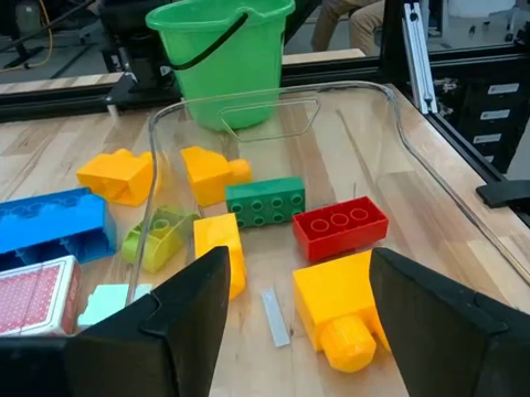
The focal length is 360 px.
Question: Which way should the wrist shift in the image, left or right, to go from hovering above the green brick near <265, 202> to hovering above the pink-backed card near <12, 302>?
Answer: left

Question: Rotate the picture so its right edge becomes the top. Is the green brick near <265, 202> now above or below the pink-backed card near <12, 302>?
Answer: above

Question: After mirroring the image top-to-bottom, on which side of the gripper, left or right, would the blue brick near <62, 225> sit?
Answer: left

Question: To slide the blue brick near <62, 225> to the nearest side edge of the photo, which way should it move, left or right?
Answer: left

